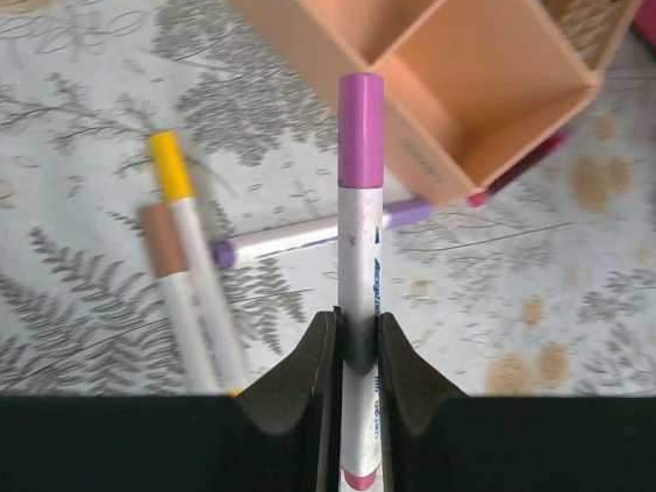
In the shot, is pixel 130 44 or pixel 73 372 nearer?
pixel 73 372

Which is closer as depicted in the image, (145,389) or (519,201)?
(145,389)

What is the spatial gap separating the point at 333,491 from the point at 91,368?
0.137 metres

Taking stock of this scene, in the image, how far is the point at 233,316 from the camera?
0.231 m

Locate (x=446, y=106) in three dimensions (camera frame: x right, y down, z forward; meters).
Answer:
(0.073, -0.085, 0.302)

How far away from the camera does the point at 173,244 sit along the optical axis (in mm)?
218

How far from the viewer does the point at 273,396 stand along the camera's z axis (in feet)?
0.271

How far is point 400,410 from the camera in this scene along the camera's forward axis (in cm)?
7.3

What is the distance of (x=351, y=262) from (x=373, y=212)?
0.60 inches

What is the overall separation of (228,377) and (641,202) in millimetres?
353

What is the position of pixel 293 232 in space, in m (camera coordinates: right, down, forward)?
(-0.016, -0.007, 0.243)

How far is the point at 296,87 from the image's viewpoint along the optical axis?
26.5 centimetres

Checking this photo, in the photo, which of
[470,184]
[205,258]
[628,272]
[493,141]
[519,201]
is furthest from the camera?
[628,272]

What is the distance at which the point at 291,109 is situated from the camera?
0.859 ft

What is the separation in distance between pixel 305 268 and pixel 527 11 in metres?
0.161

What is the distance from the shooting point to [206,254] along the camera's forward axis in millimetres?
226

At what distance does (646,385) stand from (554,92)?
0.242 m

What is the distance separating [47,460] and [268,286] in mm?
208

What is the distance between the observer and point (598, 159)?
370mm

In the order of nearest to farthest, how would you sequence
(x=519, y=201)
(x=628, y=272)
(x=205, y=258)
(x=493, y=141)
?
1. (x=205, y=258)
2. (x=493, y=141)
3. (x=519, y=201)
4. (x=628, y=272)

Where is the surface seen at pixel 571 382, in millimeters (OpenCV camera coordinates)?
(162, 91, 318)

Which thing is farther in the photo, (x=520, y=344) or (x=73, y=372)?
(x=520, y=344)

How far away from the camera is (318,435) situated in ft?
0.243
